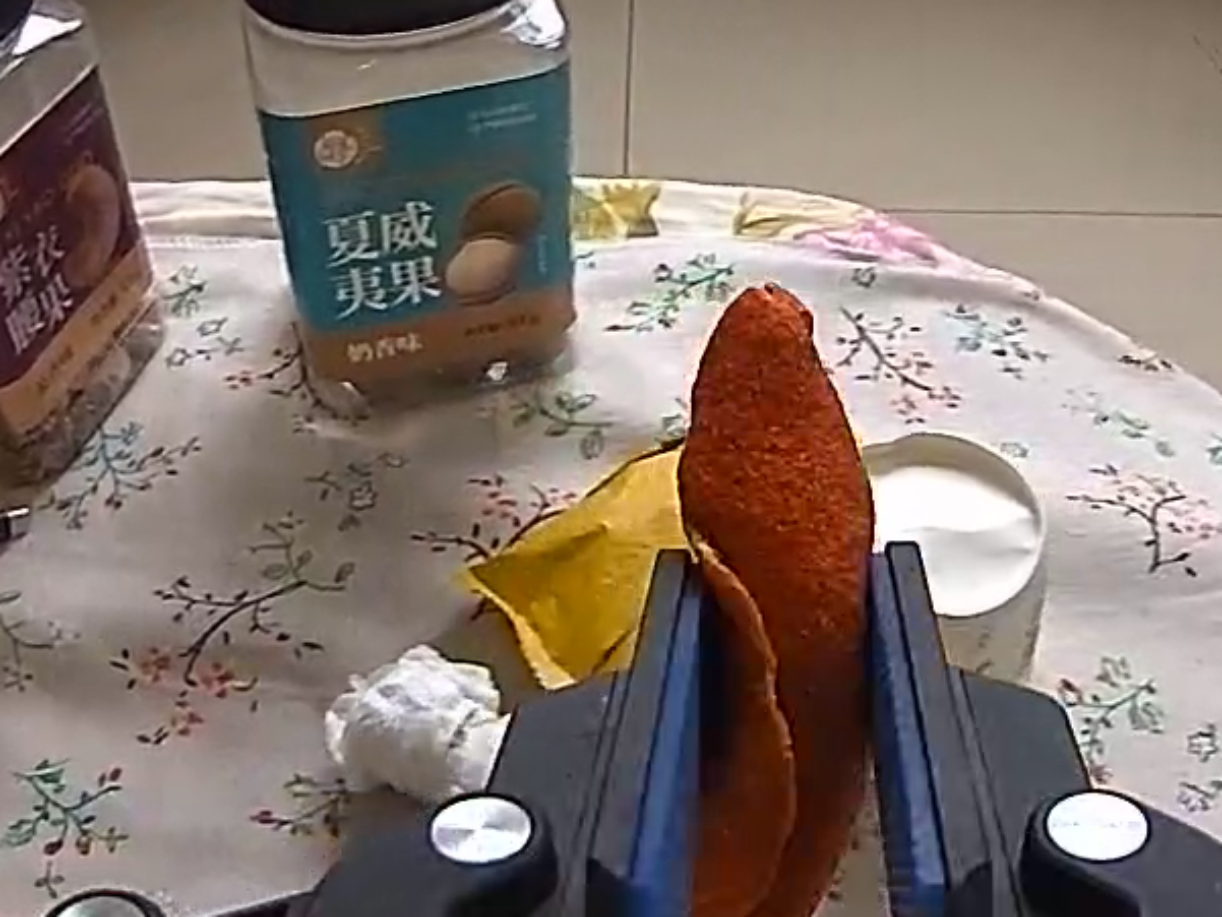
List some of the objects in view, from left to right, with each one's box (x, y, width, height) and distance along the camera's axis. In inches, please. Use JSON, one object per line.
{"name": "crumpled white tissue", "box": [325, 645, 179, 160], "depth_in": 10.9}
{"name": "yellow wrapper", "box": [464, 445, 221, 244], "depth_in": 12.9}
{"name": "white cup", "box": [862, 433, 183, 248], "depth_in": 11.1}

